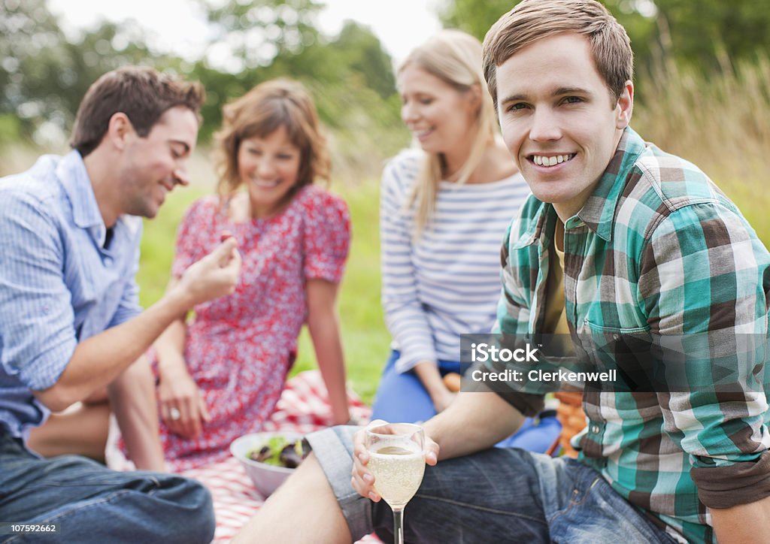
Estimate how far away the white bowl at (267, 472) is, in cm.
283.8
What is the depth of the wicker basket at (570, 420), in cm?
271.5
